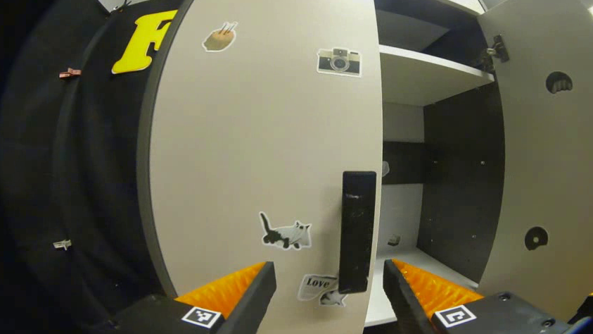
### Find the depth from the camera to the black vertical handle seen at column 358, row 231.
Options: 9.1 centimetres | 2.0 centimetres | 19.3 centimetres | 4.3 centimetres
19.3 centimetres

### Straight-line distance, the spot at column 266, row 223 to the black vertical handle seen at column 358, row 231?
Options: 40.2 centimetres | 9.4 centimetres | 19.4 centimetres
9.4 centimetres

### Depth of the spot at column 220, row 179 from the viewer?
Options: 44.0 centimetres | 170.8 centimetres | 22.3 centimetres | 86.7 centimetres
22.3 centimetres

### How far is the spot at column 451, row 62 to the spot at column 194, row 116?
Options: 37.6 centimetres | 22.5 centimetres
37.6 centimetres

